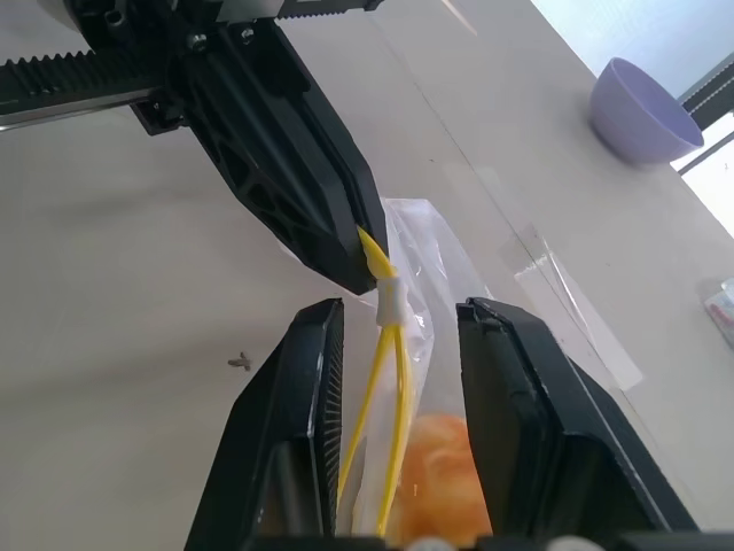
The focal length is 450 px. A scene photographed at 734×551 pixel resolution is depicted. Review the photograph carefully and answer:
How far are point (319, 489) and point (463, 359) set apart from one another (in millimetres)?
41

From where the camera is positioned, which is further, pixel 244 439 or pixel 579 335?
pixel 579 335

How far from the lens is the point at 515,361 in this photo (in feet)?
0.23

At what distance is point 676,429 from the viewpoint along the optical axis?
277 millimetres

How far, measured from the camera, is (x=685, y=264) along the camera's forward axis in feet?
1.38

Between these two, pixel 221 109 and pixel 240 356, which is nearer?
pixel 221 109

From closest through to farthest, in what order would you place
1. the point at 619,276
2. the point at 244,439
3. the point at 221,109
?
the point at 244,439 < the point at 221,109 < the point at 619,276

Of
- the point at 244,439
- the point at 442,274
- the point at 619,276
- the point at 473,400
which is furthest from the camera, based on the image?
the point at 619,276

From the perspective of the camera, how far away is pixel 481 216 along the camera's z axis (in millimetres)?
298

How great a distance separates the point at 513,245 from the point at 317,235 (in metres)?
0.21

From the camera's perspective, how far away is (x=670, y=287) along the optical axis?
379 millimetres

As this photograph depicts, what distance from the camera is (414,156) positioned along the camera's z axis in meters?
0.30

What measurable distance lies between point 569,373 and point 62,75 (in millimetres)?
128

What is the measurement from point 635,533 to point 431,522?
0.11 metres

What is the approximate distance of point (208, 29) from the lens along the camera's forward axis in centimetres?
11.1

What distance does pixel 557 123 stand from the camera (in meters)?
0.45

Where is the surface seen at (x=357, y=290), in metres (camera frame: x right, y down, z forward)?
(-0.001, 0.004, 0.127)

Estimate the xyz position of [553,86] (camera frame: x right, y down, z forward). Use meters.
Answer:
(0.216, -0.215, 0.505)

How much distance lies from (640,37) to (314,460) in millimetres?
917

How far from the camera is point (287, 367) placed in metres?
0.07

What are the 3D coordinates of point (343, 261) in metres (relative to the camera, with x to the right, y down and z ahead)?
(-0.005, -0.004, 0.119)

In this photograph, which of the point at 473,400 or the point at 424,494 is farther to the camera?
the point at 424,494

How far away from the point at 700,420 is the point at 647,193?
263mm
